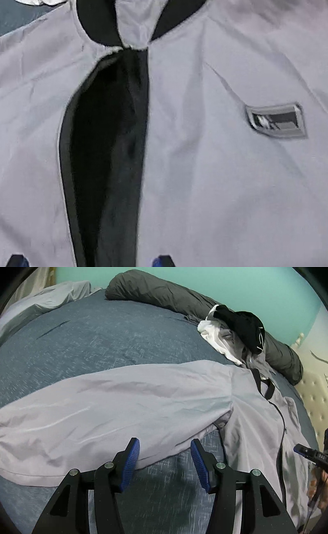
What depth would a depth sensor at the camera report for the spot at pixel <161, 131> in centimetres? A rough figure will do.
Depth: 21 cm.
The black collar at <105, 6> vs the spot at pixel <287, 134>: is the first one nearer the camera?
No
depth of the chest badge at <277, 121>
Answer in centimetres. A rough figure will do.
Somewhere near 20 cm.
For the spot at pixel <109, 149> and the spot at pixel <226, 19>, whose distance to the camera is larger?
The spot at pixel <226, 19> sits farther back.
